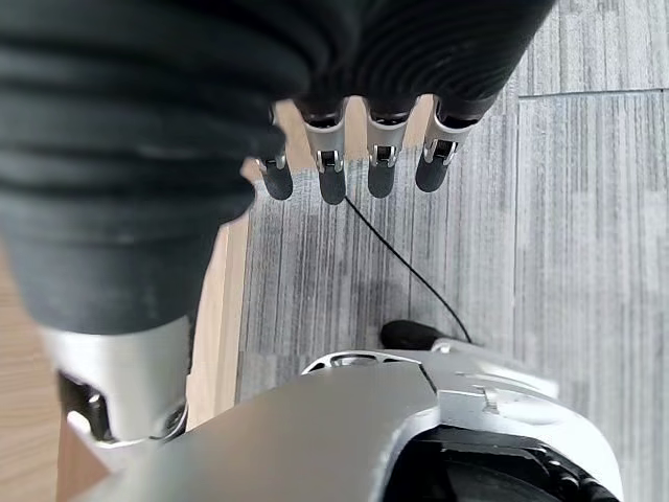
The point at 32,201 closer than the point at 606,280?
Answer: yes
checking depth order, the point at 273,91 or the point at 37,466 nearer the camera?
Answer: The point at 273,91 is nearer.
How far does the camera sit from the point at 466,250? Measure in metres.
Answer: 0.59 m.
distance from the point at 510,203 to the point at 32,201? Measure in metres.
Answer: ~0.67 m
